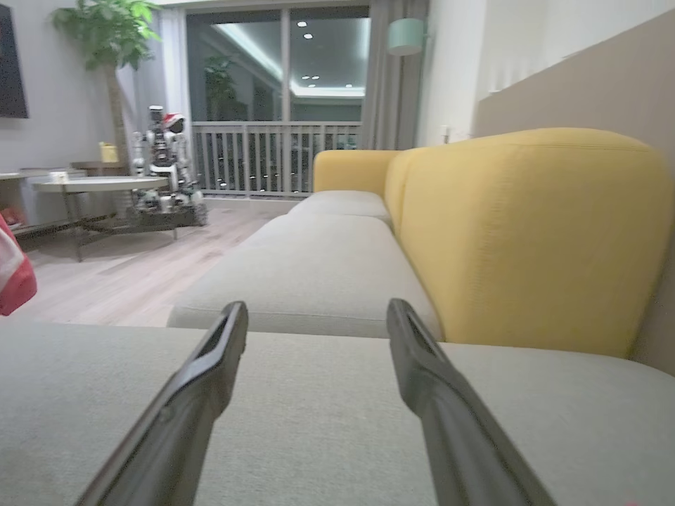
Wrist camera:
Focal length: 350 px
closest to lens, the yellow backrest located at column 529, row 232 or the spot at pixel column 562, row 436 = spot at pixel column 562, row 436
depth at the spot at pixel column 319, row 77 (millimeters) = 3965
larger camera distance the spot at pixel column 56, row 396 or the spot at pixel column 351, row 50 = spot at pixel column 351, row 50
